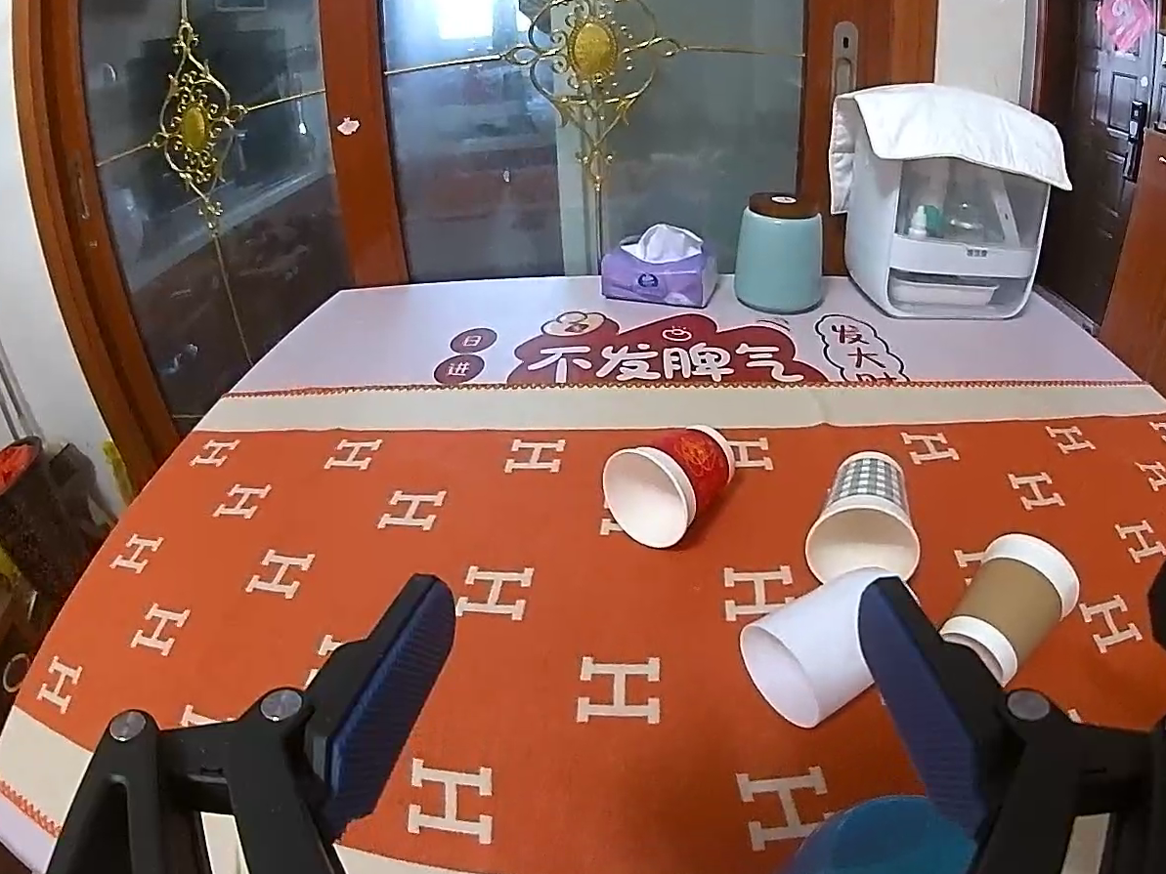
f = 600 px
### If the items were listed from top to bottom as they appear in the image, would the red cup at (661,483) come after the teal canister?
Yes.

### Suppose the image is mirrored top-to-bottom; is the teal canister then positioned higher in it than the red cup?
No.

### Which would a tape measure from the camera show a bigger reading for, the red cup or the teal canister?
The teal canister.

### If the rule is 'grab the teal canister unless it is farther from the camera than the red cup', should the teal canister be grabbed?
No.

